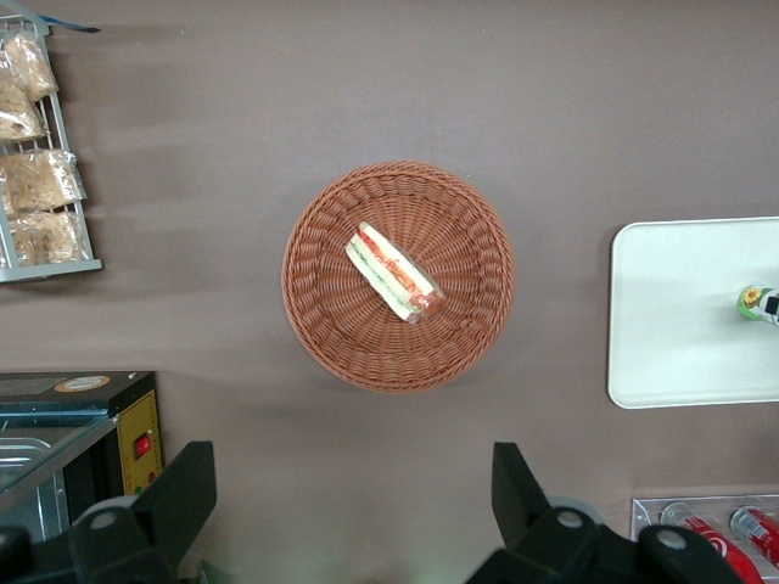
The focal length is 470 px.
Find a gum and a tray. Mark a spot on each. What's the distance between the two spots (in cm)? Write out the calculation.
Gum: pixel (757, 303), depth ≈ 59.9 cm
Tray: pixel (683, 316), depth ≈ 63.8 cm
Gap across the image ≈ 7.3 cm
Depth gap = 63.8 - 59.9 = 3.9 cm
Distance = √(gap across the image² + depth gap²) = √(7.3² + 3.9²) = 8.3 cm
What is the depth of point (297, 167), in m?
0.60
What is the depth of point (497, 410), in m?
0.66
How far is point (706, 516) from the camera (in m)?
0.69
